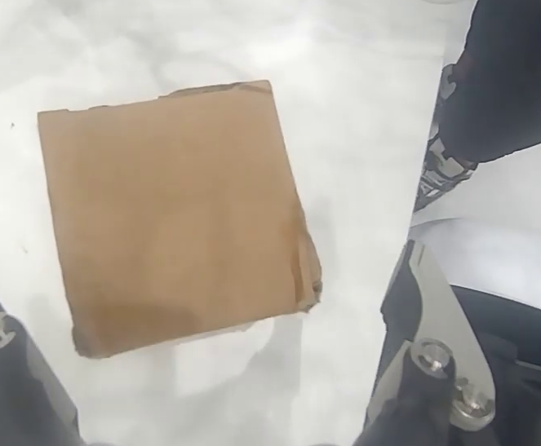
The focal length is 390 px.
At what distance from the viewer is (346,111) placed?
24.9 centimetres

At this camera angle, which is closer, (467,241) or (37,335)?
(37,335)

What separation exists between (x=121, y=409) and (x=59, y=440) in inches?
5.12

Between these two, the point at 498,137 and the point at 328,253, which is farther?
the point at 498,137

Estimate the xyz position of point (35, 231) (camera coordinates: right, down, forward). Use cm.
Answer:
(-12.2, 0.5, 18.8)

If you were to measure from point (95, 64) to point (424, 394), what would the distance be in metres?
0.23

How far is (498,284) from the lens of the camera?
62.1 cm

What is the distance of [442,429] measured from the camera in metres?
0.07

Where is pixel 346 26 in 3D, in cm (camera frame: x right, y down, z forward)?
(5.0, -13.1, 26.7)

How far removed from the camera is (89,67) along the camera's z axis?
219 mm

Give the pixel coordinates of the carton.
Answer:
(161, 181)

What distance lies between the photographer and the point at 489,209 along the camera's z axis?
109.4 centimetres

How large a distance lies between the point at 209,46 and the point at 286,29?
53 millimetres

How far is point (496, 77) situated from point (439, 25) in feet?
1.50

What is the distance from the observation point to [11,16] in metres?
0.22

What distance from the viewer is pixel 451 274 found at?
0.62 metres

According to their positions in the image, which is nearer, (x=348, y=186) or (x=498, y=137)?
(x=348, y=186)

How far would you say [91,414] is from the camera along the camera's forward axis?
0.17 m
